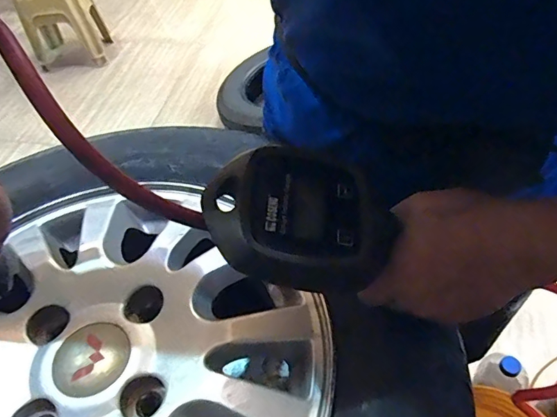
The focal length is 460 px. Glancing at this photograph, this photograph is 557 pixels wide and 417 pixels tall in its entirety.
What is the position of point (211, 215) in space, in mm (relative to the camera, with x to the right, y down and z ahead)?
(-41, 4, 288)

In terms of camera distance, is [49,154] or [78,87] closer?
[49,154]

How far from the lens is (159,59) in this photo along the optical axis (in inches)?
94.14

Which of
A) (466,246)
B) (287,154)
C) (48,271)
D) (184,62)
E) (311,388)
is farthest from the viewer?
(184,62)

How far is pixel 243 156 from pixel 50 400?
243 millimetres

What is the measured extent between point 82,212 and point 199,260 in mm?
163

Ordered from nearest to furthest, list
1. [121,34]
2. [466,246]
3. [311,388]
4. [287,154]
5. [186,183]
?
[466,246]
[287,154]
[311,388]
[186,183]
[121,34]

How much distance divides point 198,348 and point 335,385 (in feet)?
0.37

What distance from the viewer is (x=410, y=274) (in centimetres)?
30.2

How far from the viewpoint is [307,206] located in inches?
11.71

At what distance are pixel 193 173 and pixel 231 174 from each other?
8.34 inches

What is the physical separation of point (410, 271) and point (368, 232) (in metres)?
0.04

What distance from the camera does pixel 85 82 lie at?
7.742 ft

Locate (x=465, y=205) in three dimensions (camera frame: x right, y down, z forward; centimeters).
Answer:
(12.1, -0.2, 29.3)

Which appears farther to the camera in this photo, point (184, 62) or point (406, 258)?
point (184, 62)

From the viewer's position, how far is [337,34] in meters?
0.32

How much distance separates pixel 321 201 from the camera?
0.992 ft

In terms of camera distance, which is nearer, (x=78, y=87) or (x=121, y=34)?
(x=78, y=87)

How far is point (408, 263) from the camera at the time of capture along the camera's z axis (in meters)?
0.30

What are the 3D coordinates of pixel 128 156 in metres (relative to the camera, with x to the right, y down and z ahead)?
(-0.164, -0.057, 0.520)

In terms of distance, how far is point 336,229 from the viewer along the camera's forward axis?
0.29m

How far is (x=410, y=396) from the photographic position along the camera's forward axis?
0.32 m

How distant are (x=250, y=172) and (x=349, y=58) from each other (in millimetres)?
107
